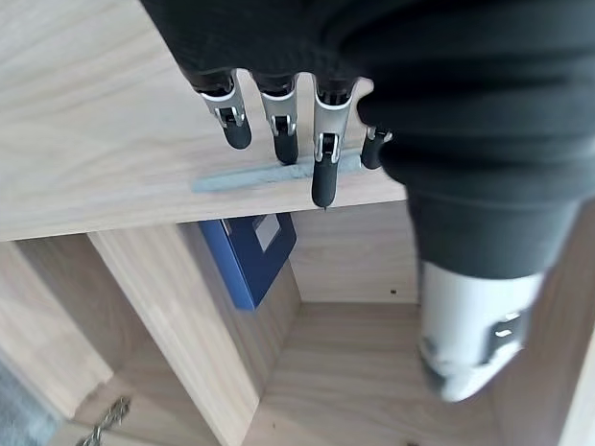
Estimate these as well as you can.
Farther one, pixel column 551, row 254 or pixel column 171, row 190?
Pixel column 171, row 190
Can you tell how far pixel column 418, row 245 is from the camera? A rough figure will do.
74mm
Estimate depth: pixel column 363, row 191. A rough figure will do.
182mm
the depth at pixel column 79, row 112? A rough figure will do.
244mm
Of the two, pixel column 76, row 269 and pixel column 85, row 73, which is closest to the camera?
Pixel column 85, row 73
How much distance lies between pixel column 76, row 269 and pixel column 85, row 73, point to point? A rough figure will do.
542mm
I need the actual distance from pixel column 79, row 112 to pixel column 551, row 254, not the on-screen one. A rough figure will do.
302mm
